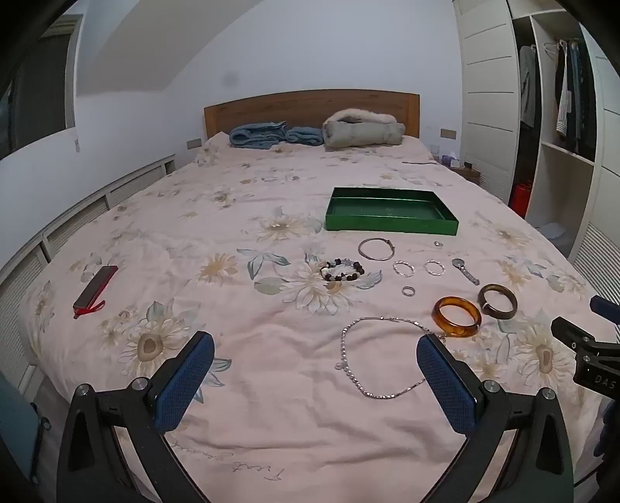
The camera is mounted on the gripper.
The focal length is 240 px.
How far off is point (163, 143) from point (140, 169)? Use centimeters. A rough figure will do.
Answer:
43 cm
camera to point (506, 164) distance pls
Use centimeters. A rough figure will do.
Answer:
116 cm
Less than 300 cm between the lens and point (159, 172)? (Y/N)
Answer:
Y
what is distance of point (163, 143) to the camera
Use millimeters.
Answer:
1715 mm
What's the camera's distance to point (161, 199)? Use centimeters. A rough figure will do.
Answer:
86 cm
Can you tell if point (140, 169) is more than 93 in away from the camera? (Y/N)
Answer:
N
